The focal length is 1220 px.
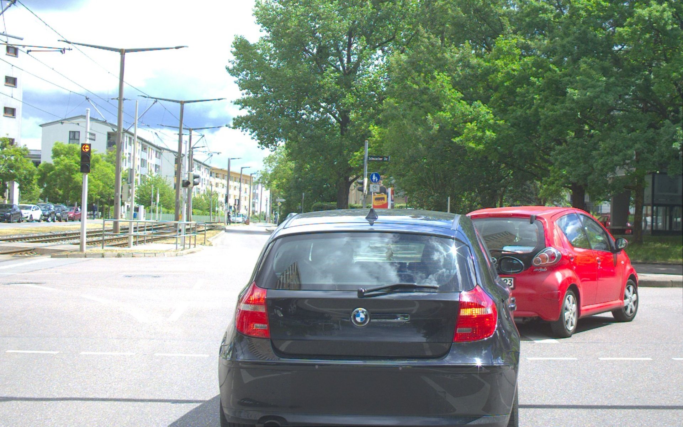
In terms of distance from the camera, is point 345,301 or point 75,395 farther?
point 75,395

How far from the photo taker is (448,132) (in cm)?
4639

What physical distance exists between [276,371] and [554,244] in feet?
23.7

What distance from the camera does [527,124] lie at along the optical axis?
4484 centimetres

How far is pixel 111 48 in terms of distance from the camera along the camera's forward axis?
6305 centimetres

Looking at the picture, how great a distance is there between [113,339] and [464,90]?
32991mm

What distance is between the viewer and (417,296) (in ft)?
20.7

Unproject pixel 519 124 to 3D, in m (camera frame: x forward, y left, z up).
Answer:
(43.51, -6.44, 3.01)

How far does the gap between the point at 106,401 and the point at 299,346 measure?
118 inches

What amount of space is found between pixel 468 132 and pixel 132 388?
3878cm

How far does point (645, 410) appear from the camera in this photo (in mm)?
8963

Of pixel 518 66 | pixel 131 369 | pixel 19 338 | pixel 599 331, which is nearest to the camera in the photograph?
pixel 131 369

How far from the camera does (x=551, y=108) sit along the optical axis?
42312 millimetres

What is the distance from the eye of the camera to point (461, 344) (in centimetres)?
628

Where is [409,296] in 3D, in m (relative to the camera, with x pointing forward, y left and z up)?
(6.29, -0.36, -0.45)

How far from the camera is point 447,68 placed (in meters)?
51.7

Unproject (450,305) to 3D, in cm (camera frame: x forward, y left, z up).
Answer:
(633, -58, -50)

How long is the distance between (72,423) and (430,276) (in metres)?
2.77

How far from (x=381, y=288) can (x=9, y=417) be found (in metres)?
3.18

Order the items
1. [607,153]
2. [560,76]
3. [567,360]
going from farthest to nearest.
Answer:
[560,76], [607,153], [567,360]

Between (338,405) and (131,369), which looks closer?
(338,405)

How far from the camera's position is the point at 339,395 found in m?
6.19

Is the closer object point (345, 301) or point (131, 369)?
point (345, 301)
